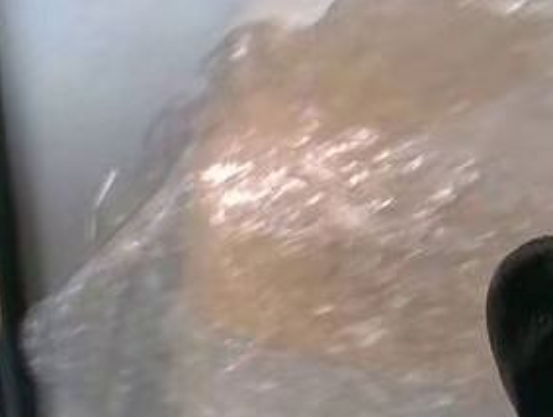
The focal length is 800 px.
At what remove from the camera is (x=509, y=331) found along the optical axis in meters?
0.101

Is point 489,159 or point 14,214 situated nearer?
point 489,159

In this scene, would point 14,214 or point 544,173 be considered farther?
point 14,214

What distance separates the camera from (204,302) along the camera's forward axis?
172mm

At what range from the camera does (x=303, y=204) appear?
0.156m

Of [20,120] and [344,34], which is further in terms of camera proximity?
[20,120]

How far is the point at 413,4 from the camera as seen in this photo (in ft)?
0.542

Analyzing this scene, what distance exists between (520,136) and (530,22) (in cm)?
2.7

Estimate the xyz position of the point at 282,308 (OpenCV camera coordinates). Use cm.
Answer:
(0.1, 2.1, 16.5)

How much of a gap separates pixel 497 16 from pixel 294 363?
3.21 inches

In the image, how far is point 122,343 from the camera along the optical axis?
0.192m

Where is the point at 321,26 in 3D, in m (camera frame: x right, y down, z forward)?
(0.009, -0.037, 0.165)

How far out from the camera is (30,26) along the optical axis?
0.717 meters

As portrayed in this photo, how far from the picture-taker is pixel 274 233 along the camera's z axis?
16.0 cm

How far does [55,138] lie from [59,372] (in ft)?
1.966

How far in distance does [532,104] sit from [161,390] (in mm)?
106

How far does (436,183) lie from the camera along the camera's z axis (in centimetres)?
14.9

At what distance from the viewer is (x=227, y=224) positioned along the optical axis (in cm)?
16.3

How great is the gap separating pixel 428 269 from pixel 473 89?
0.035 m

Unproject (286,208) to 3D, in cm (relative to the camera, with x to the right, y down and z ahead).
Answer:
(0.2, 0.0, 15.7)

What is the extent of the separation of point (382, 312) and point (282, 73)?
0.052 meters
